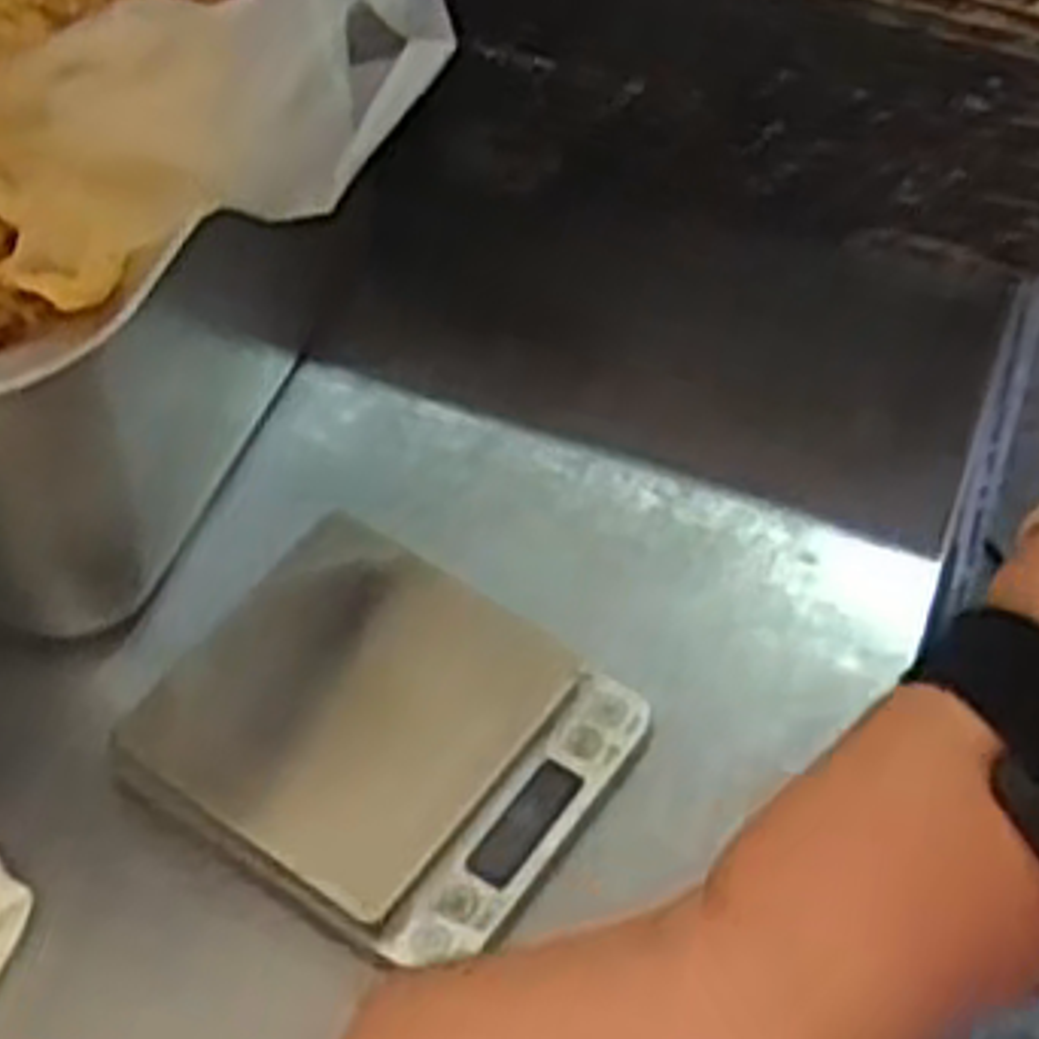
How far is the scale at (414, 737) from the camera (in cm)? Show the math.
Endpoints: (216, 624), (555, 864)
Real size ≈ 12.1 cm
Apparent size = √((555 − 216)² + (864 − 624)²) = 415 px
Focal length ≈ 1910 px
Depth = focal length × real size ÷ apparent size = 1910 × 12.1 ÷ 415 = 55.7 cm
